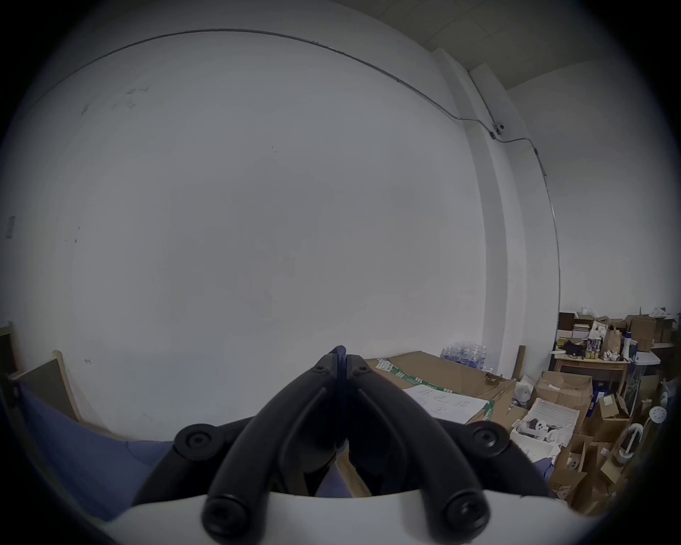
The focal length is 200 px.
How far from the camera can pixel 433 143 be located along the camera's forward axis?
4.226ft

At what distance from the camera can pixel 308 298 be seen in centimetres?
82.8

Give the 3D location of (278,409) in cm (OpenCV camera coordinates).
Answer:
(-2.3, 5.0, 6.1)

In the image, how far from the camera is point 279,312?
0.775m

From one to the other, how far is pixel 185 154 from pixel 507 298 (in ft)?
7.820

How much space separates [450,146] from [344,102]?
1092 millimetres

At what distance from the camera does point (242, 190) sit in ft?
2.354

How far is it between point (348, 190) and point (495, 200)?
1.559 metres

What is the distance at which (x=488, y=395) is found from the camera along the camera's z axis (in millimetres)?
503

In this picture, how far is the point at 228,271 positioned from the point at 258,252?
0.447ft

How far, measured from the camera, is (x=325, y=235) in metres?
0.870

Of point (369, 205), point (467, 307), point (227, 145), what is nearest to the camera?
point (227, 145)

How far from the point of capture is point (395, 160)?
1.079m

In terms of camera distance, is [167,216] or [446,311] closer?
[167,216]

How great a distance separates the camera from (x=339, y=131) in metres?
0.918

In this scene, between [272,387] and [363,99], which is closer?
[272,387]

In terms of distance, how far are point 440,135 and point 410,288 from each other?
4.626ft

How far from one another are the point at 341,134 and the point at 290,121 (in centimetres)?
28.0

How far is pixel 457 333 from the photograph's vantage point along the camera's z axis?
130.4 centimetres

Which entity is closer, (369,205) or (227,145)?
(227,145)

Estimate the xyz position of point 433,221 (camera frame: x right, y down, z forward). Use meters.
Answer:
(0.610, -0.332, 1.198)

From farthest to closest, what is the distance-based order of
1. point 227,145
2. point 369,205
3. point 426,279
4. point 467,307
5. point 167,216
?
1. point 467,307
2. point 426,279
3. point 369,205
4. point 227,145
5. point 167,216

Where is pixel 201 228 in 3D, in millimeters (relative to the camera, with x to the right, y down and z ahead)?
(-535, -171, 649)
